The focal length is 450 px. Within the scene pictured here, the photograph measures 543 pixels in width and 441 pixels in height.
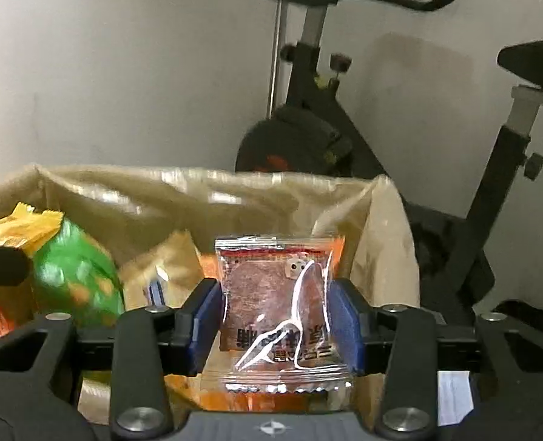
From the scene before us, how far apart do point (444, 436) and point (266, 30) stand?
1.600m

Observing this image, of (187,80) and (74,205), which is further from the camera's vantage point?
(187,80)

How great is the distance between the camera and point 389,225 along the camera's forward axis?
0.252 metres

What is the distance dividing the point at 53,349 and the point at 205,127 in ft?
4.660

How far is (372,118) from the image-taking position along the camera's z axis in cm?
140.2

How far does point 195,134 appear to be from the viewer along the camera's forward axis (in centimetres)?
143.0

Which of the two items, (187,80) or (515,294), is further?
(187,80)

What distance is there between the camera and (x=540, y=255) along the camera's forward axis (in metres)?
1.069

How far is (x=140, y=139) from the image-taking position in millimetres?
1306

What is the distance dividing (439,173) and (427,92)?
9.37 inches

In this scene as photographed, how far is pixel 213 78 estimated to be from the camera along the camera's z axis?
1413mm

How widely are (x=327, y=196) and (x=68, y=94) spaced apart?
1.049 meters

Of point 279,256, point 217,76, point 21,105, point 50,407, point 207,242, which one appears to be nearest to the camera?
point 50,407

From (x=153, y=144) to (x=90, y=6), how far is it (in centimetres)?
46.1

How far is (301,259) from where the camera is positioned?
150 mm

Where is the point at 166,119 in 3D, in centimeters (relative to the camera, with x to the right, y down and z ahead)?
(-32.3, -30.8, 134.4)

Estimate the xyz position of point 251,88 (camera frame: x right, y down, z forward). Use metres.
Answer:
(-0.069, -0.454, 1.524)

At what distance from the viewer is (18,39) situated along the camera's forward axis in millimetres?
972

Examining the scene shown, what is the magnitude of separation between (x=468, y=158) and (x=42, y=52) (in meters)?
1.197

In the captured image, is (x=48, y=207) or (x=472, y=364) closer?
(x=472, y=364)

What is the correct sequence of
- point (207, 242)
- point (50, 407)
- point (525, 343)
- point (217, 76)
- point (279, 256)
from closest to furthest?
point (50, 407)
point (525, 343)
point (279, 256)
point (207, 242)
point (217, 76)

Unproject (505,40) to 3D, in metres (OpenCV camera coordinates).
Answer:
(0.604, -0.448, 0.987)

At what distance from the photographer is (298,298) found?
14.4cm
